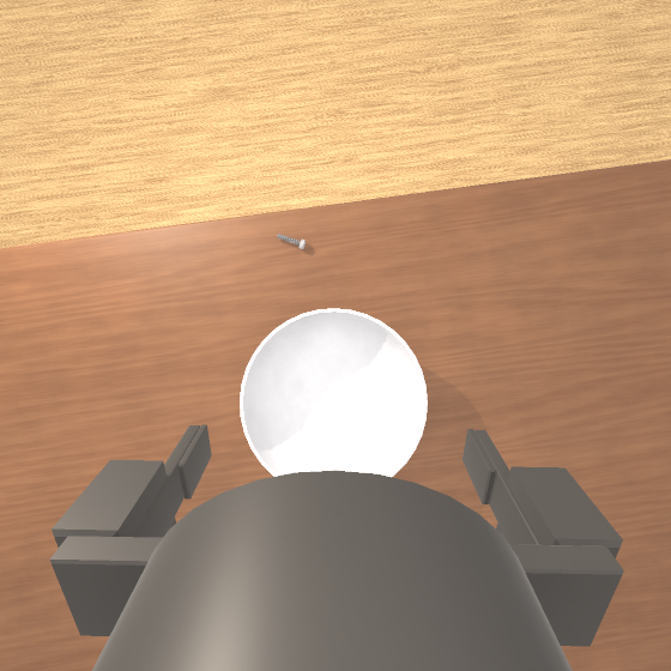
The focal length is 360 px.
distance from camera to pixel <561, 14>?
Answer: approx. 135.7 centimeters
How far is the bolt at <292, 241> to the bowl at <333, 396>?
Answer: approx. 16.1 centimeters
Need depth of the bolt at <292, 241> from the camera.
Answer: approx. 36.7 centimeters
Depth-wise, which is further back, pixel <402, 118> or the bowl at <333, 396>?
Answer: pixel <402, 118>
What's the camera's distance to pixel <584, 289>?
Answer: approx. 37.3 centimeters
Pixel <12, 22> to pixel <402, 118>, how far?
Answer: approx. 148.3 centimeters
